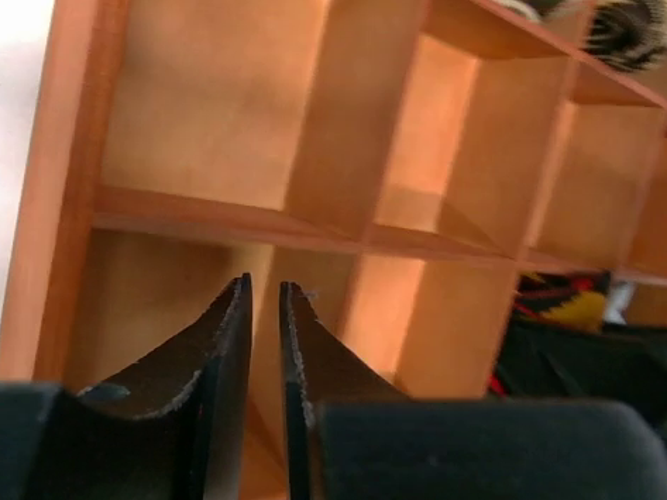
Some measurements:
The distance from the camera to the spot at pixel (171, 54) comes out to sixteen centimetres.
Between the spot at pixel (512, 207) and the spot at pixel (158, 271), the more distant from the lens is the spot at pixel (512, 207).
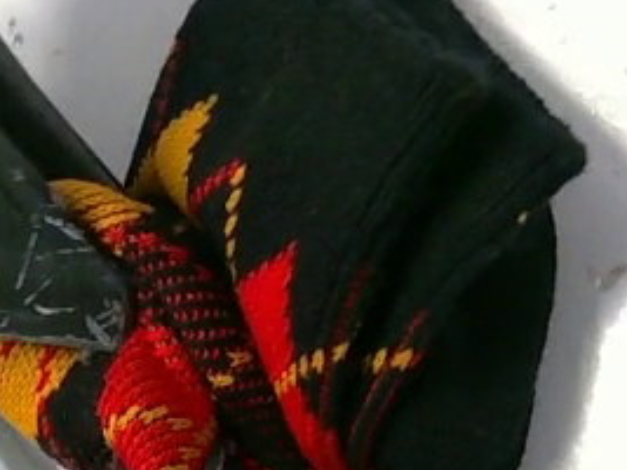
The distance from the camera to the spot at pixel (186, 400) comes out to thirteen centimetres.
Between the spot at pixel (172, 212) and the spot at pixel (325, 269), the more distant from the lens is the spot at pixel (172, 212).
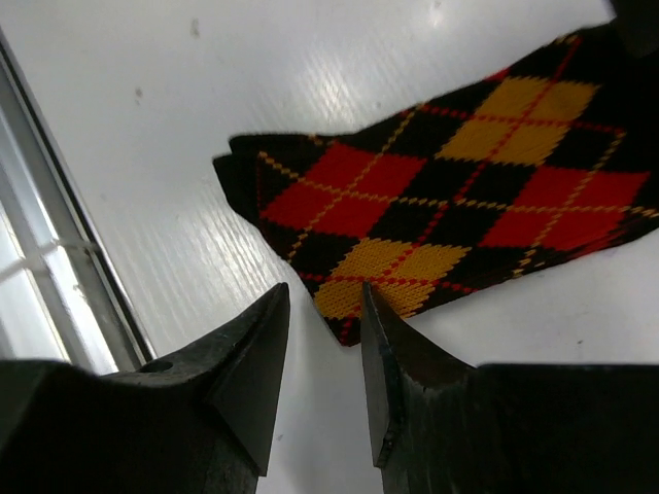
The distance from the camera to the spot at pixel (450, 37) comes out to eighteen centimetres.
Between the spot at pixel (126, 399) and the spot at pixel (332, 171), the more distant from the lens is the spot at pixel (332, 171).
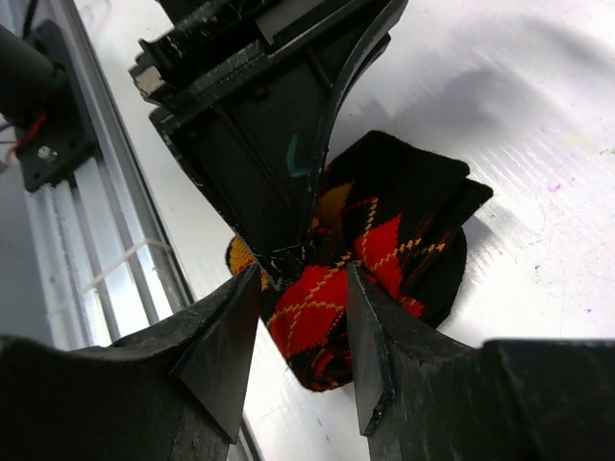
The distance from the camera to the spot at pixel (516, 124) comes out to nineteen centimetres.
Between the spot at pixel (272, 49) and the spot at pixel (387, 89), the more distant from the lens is the spot at pixel (387, 89).
